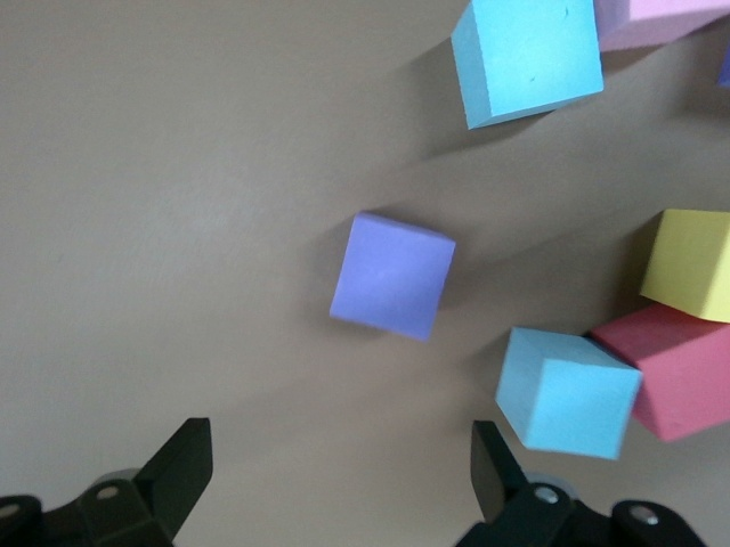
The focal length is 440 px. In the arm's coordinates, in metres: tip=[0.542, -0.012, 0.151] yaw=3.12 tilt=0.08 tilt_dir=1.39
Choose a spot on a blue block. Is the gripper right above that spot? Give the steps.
Blue block: pixel (526, 54)
Going straight down, the gripper lands at: (357, 327)
Error right in the picture ≈ 0.094 m
Error up in the picture ≈ 0.165 m
Picture right, in the arm's axes = (cos(yaw), sin(yaw)) = (cos(3.12), sin(3.12)) = (-1.000, 0.022)
Picture up, in the arm's axes = (-sin(yaw), cos(yaw)) = (-0.022, -1.000)
Move = error right × picture right + error up × picture up = 0.094 × (-1.000, 0.022) + 0.165 × (-0.022, -1.000) = (-0.098, -0.163) m
Target = tip + move = (0.542, -0.012) + (-0.098, -0.163) = (0.444, -0.175) m
Distance to move = √((-0.098)² + (-0.163)²) = 0.190 m
Lined up (within 0.02 m)? 0.190 ≥ 0.02, so no
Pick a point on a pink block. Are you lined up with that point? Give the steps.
Pink block: pixel (680, 350)
Going straight down, the gripper lands at: (357, 327)
Error right in the picture ≈ 0.196 m
Error up in the picture ≈ -0.001 m
Picture right, in the arm's axes = (cos(yaw), sin(yaw)) = (cos(3.12), sin(3.12)) = (-1.000, 0.022)
Picture up, in the arm's axes = (-sin(yaw), cos(yaw)) = (-0.022, -1.000)
Move = error right × picture right + error up × picture up = 0.196 × (-1.000, 0.022) + (-0.001) × (-0.022, -1.000) = (-0.196, 0.005) m
Target = tip + move = (0.542, -0.012) + (-0.196, 0.005) = (0.346, -0.007) m
Distance to move = √((-0.196)² + 0.005²) = 0.196 m
Lined up (within 0.02 m)? 0.196 ≥ 0.02, so no
